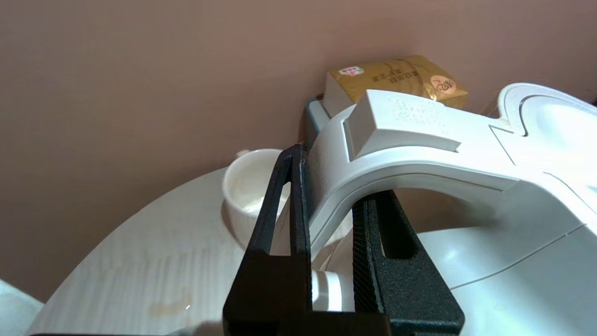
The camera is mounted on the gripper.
1. Please report the distance between the lens and the gold box near (x=397, y=79).
424 millimeters
2. For the spot at (x=564, y=43) and the spot at (x=163, y=310), how much farther from the camera is the first?
168 millimeters
3. From where this photo was taken, how far away is the spot at (x=169, y=34)?
355 millimeters
4. Find the distance between the spot at (x=70, y=108) and the camera.
385 millimeters
